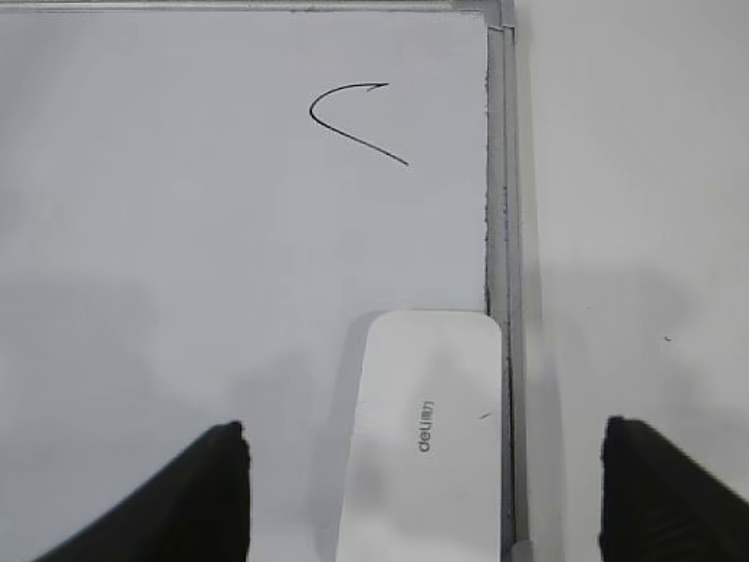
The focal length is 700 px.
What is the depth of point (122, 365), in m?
0.35
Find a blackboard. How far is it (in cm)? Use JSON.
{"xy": [498, 216], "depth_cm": 40.0}
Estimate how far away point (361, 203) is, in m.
0.41
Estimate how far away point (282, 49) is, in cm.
49.3
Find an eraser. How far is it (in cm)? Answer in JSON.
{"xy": [421, 463], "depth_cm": 27.9}
